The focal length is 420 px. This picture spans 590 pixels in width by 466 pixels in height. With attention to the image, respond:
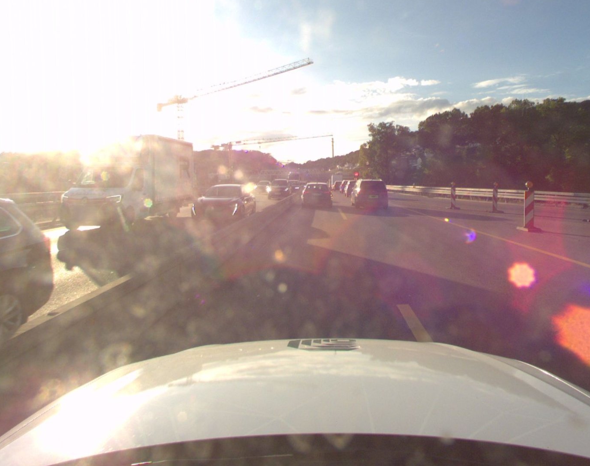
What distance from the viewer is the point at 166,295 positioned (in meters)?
5.12

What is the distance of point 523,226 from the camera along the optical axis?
12.4m

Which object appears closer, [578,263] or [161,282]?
[161,282]

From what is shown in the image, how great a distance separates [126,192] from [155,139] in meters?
2.65

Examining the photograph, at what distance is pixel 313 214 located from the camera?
18.6m

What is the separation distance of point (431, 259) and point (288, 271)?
109 inches

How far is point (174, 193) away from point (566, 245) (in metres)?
13.9

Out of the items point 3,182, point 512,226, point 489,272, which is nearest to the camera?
point 489,272

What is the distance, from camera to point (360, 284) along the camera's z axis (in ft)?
20.2

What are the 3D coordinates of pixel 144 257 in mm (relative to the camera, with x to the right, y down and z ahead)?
(-3050, 460, 8799)

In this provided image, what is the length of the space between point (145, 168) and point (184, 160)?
348 centimetres

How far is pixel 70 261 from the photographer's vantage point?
16.6 ft

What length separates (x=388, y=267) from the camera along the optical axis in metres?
7.31

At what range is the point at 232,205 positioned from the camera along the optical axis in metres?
15.7

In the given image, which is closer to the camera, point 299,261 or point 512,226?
point 299,261

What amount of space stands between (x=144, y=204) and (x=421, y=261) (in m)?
10.6

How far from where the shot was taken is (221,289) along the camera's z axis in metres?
6.29

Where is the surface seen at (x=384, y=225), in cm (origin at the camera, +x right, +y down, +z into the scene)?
(300, -27, 1403)

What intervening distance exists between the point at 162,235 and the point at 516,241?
9414mm

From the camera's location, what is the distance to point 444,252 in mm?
8677

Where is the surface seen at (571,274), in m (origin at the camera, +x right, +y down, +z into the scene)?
(4.29, 0.63, 6.41)

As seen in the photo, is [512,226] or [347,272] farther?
[512,226]

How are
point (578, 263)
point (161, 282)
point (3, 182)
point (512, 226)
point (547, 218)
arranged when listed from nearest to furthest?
point (161, 282)
point (578, 263)
point (512, 226)
point (547, 218)
point (3, 182)
